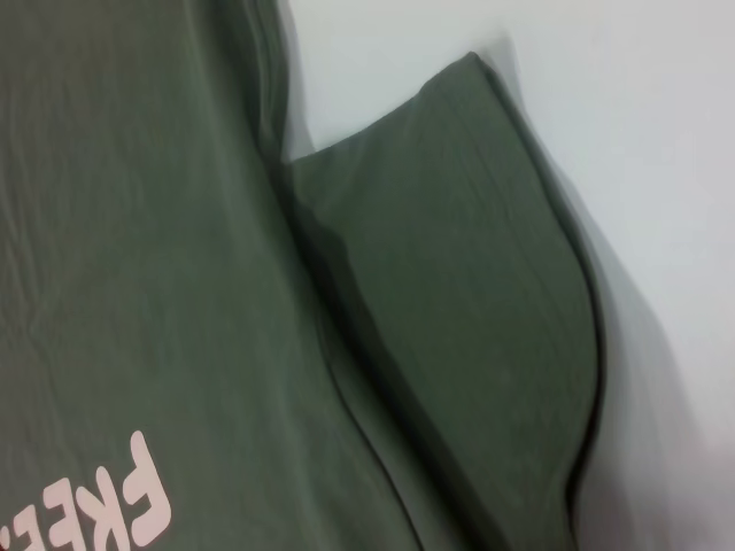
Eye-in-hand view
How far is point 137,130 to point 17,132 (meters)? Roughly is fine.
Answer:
Going straight from point 137,130 to point 17,132 covers 0.12 m.
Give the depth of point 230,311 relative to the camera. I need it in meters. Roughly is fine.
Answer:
Along the camera's viewing axis, point 230,311 is 0.28 m out.
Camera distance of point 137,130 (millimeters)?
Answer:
From the lens, point 137,130 is about 323 mm away.
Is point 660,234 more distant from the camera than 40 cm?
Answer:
no
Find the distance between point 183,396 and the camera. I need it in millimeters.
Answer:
Relative to the camera, point 183,396 sits at a depth of 299 mm.
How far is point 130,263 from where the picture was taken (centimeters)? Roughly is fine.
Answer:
The range from the camera to point 130,263 is 32 cm.
